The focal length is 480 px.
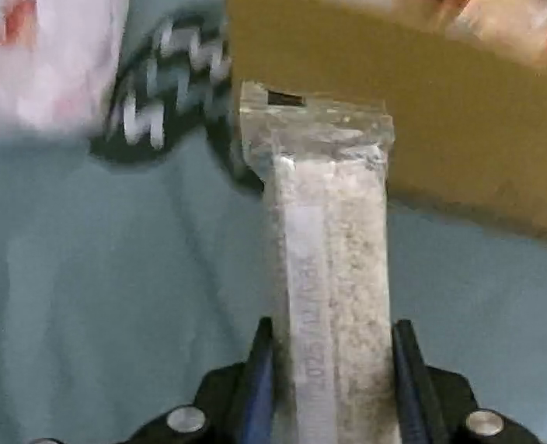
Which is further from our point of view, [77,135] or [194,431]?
[77,135]

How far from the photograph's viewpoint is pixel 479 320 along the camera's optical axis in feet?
0.629

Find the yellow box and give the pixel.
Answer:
[528, 151]

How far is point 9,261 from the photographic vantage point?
0.203 m

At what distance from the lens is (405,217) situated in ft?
0.678

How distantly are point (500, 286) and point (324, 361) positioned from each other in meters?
0.128

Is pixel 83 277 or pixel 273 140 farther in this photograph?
pixel 83 277

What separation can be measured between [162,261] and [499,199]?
0.483ft

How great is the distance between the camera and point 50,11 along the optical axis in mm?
210

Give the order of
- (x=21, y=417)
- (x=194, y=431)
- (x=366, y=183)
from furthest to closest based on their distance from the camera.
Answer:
(x=21, y=417), (x=366, y=183), (x=194, y=431)

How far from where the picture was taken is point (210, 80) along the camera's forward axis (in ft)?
0.793

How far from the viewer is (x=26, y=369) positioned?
0.185 metres

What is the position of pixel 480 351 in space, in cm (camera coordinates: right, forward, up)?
(8.8, 18.6, -5.6)

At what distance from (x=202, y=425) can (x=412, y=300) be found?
0.140 metres

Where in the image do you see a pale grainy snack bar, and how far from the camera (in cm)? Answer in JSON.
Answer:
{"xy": [329, 292], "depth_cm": 10.8}

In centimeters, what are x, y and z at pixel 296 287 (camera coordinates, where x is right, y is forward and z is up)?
(0.5, 10.8, -1.5)

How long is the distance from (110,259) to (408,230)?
0.436ft

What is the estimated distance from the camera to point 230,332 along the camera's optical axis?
7.69 inches

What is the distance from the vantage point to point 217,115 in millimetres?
234
